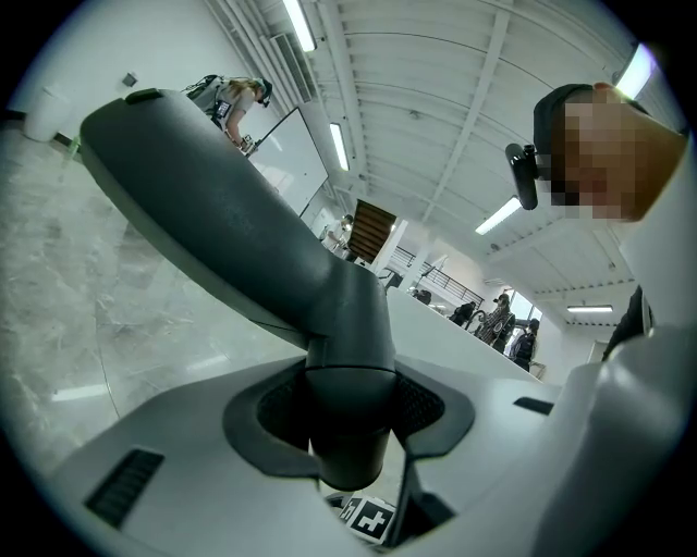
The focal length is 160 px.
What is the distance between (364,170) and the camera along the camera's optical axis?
3.434 meters

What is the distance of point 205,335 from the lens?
0.508 metres

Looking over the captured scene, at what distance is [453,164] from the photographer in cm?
196.9

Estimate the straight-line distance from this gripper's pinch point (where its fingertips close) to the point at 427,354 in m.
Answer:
0.698

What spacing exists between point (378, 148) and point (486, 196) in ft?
7.099

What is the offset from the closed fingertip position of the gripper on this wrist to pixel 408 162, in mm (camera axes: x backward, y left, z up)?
(-2522, -1146, 2174)

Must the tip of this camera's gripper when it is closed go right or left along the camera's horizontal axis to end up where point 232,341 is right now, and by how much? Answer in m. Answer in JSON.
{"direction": "left", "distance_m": 0.499}

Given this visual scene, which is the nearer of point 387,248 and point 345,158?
point 345,158

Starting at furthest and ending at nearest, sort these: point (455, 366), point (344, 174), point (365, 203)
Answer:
point (365, 203)
point (344, 174)
point (455, 366)

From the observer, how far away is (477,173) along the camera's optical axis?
6.341ft

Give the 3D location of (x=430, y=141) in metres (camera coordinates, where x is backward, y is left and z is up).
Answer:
(-1.971, -1.289, 2.069)

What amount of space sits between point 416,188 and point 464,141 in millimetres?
1658

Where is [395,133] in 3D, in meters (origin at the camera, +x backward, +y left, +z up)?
(-2.173, -0.805, 2.366)

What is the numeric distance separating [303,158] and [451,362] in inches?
102.32

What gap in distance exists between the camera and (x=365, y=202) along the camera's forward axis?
4750 millimetres

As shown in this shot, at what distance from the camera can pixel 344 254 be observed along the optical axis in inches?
205.80

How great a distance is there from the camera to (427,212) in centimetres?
345.4

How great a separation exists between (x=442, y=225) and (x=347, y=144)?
2943 millimetres

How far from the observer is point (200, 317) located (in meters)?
0.575

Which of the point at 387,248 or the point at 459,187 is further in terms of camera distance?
the point at 387,248

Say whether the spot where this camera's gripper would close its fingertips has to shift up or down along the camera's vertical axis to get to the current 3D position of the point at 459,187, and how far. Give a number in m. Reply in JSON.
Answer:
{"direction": "up", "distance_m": 1.642}

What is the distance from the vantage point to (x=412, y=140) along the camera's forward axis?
2148 mm

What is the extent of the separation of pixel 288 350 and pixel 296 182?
2.162m

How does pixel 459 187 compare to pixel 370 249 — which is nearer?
pixel 459 187

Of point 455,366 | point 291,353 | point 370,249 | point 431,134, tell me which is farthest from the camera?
point 370,249

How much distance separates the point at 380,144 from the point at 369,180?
124.2 cm

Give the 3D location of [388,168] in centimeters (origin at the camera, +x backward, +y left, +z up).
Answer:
(-309.3, -87.0, 229.0)
